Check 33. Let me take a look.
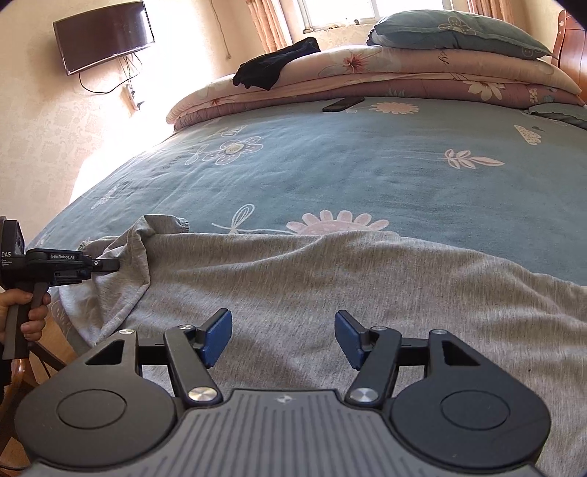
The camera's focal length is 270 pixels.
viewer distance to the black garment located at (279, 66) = 87cm.
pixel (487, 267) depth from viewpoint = 20cm.
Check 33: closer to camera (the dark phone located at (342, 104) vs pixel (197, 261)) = Pixel (197, 261).
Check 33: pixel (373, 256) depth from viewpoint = 25cm.
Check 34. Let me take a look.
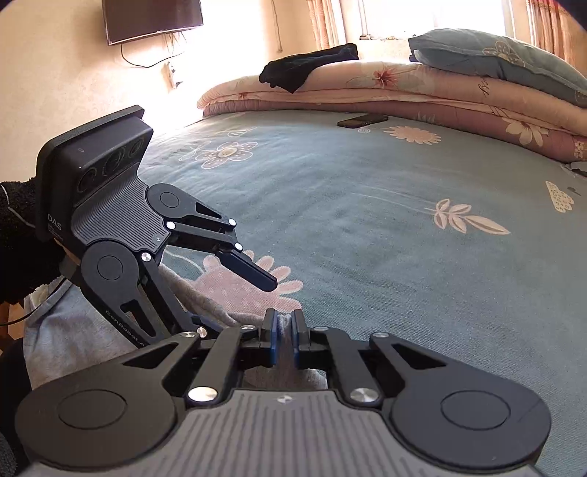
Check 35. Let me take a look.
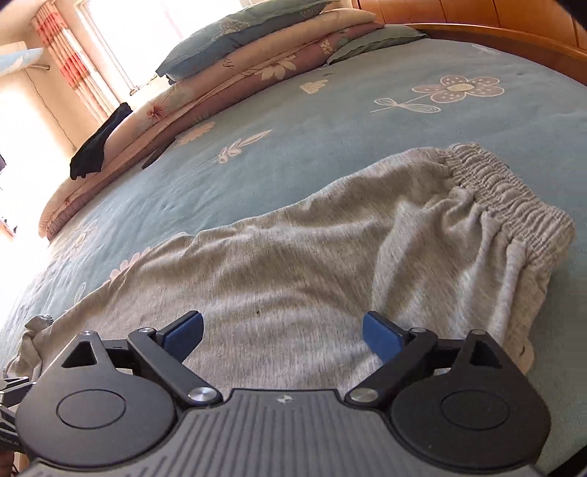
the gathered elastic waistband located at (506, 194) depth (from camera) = 12cm.
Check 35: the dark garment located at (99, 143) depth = 86cm.
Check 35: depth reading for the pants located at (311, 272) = 18cm.
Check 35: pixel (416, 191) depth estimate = 17cm.
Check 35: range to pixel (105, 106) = 187cm.
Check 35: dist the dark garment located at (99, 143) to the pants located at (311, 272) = 113cm.
